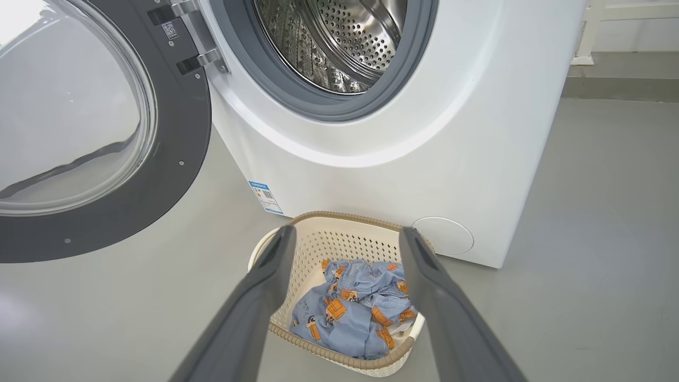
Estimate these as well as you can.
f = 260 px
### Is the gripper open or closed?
Open

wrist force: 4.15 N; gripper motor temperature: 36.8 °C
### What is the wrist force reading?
4.15 N

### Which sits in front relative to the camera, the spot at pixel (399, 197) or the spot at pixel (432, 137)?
the spot at pixel (432, 137)

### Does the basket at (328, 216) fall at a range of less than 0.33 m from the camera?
no

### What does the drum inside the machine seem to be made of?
Shiny metal

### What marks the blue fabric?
Orange patches with dark markings

